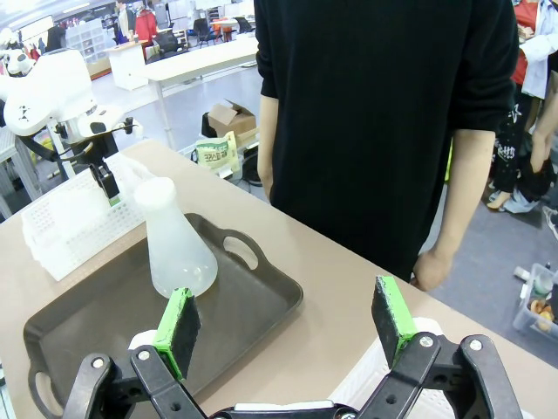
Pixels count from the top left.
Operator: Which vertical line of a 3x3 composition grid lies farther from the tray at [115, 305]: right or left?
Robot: right
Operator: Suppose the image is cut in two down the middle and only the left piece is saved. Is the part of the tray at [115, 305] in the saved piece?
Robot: yes
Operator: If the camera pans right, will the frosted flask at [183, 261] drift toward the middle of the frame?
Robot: no
